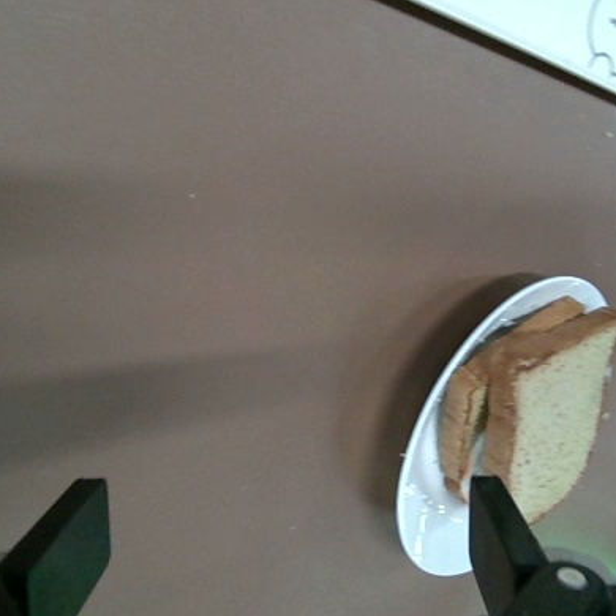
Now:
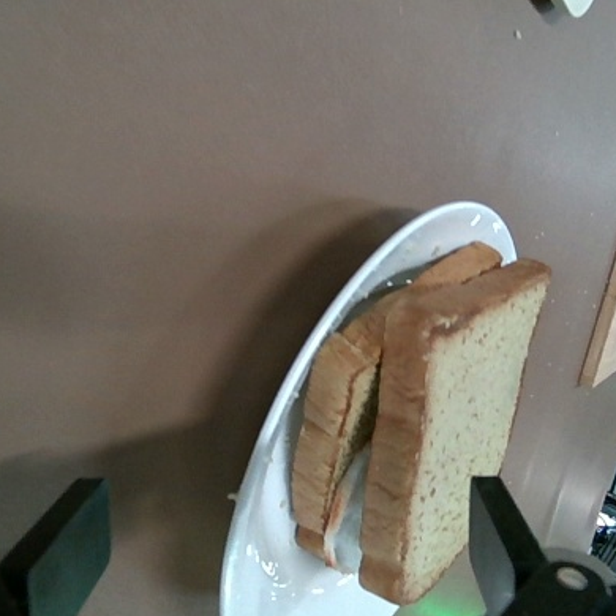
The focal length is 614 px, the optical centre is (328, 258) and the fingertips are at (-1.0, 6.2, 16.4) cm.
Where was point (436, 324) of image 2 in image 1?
[519, 365]
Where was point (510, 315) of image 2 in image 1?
[585, 350]
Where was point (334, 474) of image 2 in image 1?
[464, 446]
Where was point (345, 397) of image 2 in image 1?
[466, 403]
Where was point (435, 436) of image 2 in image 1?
[525, 428]
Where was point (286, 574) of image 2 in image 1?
[438, 504]
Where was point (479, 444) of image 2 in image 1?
[566, 433]
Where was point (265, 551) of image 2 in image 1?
[423, 490]
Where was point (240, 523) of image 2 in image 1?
[407, 471]
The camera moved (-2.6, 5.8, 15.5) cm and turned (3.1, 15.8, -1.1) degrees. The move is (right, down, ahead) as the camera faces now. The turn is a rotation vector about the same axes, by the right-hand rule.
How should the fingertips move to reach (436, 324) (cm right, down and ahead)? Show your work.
Same point in image 1: (519, 365)
Lens distortion: small
With the camera's turn undone = (519, 365) rotated by (-3.1, -15.8, 1.1) degrees = (343, 396)
Parallax in x = 343 - 436 = -93 px
Pixels from centre = 343 - 328 = 15 px
Depth = (focal length × move right - pixels from centre × move ahead) / parallax = (614 × (-2.6) - 15 × 15.5) / (-93) = (-1596.4 - 232.5) / (-93) = -1828.9 / (-93) = 19.7 cm
Right of the camera = (x - centre x) × depth / focal length = (436 - 328) × 19.7 / 614 = 3.5 cm
Down from the camera = (y - centre y) × depth / focal length = (324 - 258) × 19.7 / 614 = 2.1 cm
Offset = (right, down, depth) - fingertips = (3.5, 2.1, 19.7) - (-1.0, 6.2, 16.4) = (4.5, -4.1, 3.3) cm
Between the fingers? no
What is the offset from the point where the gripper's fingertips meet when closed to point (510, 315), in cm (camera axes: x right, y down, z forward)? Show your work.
Same point in image 1: (585, 350)
Lens distortion: small
With the camera's turn undone = (585, 350) rotated by (-3.1, -15.8, 1.1) degrees = (402, 380)
Parallax in x = 402 - 510 = -108 px
Pixels from centre = 402 - 328 = 74 px
Depth = (focal length × move right - pixels from centre × move ahead) / parallax = (614 × (-2.6) - 74 × 15.5) / (-108) = (-1596.4 - 1147) / (-108) = -2743.4 / (-108) = 25.4 cm
Right of the camera = (x - centre x) × depth / focal length = (510 - 328) × 25.4 / 614 = 7.5 cm
Down from the camera = (y - centre y) × depth / focal length = (315 - 258) × 25.4 / 614 = 2.4 cm
Offset = (right, down, depth) - fingertips = (7.5, 2.4, 25.4) - (-1.0, 6.2, 16.4) = (8.5, -3.8, 9.0) cm
Between the fingers? no
